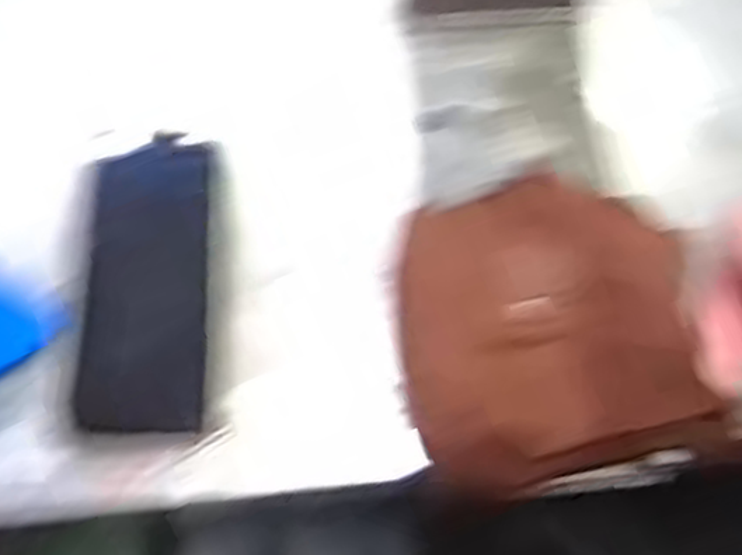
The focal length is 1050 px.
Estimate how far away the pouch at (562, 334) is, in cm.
45.6
